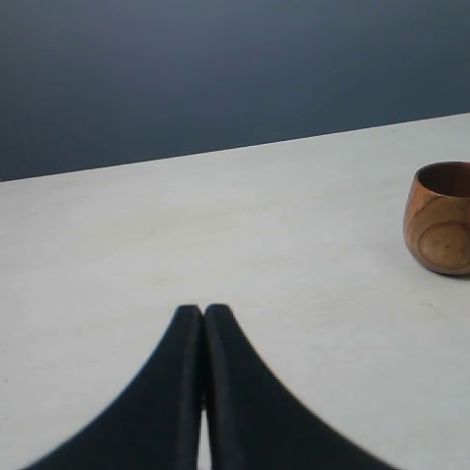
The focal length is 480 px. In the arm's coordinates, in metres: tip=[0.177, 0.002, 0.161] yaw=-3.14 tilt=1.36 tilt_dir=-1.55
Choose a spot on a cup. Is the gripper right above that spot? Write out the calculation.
Cup: at (456, 217)
Spot straight below the gripper: below the image
Gap right in the image ≈ 0.183 m
Gap up in the image ≈ 0.221 m
Image right, in the arm's axes = (cos(yaw), sin(yaw)) = (cos(-3.14), sin(-3.14)) = (-1.000, -0.002)
Image up, in the arm's axes = (-sin(yaw), cos(yaw)) = (0.002, -1.000)
Move = gap right * image right + gap up * image up = 0.183 * (-1.000, -0.002) + 0.221 * (0.002, -1.000) = (-0.183, -0.221) m
Target = tip + move = (0.177, 0.002) + (-0.183, -0.221) = (-0.006, -0.219) m
Length of the move = sqrt((-0.183)^2 + (-0.221)^2) = 0.287 m
Lined up (within 0.02 m)? 0.287 >= 0.02, so no
